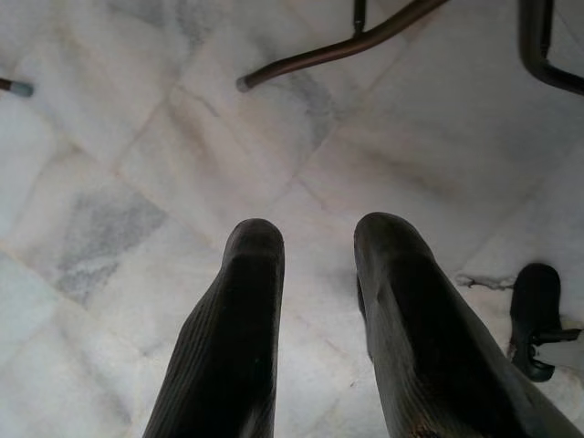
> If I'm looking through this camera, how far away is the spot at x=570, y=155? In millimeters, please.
602 mm
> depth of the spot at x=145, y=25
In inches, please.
26.1 in
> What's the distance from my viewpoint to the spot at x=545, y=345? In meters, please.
0.607 m
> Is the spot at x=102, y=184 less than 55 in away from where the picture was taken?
yep
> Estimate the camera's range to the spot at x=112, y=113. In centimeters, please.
66.9 cm
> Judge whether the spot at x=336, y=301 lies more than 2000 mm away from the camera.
nope
